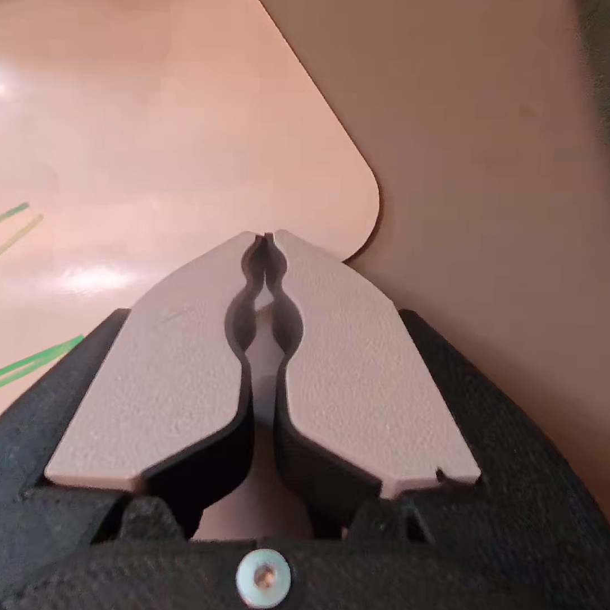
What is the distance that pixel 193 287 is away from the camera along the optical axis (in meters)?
0.101

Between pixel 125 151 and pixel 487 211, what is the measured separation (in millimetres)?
125

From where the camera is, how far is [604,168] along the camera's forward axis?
142 millimetres

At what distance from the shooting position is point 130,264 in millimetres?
151

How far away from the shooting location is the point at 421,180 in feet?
0.479

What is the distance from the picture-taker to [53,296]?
153 millimetres

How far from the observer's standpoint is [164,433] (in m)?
0.070

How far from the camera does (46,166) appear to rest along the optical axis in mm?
156

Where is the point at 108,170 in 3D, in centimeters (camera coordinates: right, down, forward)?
(-7.2, -4.9, 15.4)

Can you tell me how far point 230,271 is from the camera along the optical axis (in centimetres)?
10.6

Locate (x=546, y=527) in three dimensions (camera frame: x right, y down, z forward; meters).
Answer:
(0.031, 0.028, 0.064)

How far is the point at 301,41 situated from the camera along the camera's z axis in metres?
0.152

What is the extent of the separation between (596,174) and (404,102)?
0.202ft

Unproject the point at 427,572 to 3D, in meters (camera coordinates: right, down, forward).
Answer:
(0.013, 0.029, 0.055)
